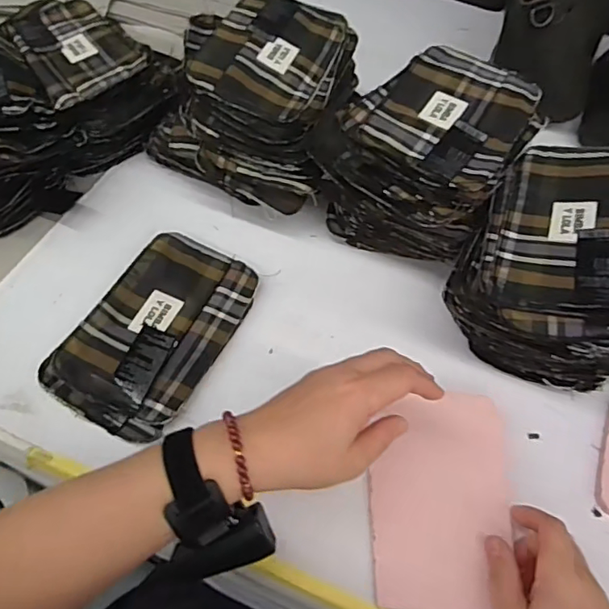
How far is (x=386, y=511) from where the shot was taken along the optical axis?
0.451 metres

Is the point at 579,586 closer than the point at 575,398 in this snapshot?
Yes

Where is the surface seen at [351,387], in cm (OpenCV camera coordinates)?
(3.1, 5.6, 36.1)

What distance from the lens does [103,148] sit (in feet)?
1.995

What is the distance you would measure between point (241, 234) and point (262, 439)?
31.6 centimetres

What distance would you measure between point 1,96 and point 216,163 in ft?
0.752

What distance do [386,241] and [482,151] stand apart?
0.130 m

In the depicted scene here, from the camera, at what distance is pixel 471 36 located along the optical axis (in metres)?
0.849

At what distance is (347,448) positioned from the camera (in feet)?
1.141

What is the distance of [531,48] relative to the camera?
656mm

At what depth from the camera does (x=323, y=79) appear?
58.6cm

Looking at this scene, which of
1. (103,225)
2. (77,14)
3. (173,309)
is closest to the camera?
(173,309)

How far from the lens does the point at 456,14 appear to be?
89.2 cm

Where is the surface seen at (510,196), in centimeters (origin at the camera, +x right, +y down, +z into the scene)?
(19.5, -10.3, 50.8)

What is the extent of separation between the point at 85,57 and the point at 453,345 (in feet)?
1.764

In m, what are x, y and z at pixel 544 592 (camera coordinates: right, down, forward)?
(0.159, 0.191, 0.367)

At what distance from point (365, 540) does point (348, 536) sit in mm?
15

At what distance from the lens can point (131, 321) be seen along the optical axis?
20.29 inches

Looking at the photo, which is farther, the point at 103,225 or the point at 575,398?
the point at 103,225

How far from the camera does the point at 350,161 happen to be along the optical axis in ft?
1.626

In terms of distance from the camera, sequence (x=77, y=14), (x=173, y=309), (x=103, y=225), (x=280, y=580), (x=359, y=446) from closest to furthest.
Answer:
1. (x=359, y=446)
2. (x=280, y=580)
3. (x=173, y=309)
4. (x=103, y=225)
5. (x=77, y=14)

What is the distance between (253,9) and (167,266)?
31.5 centimetres
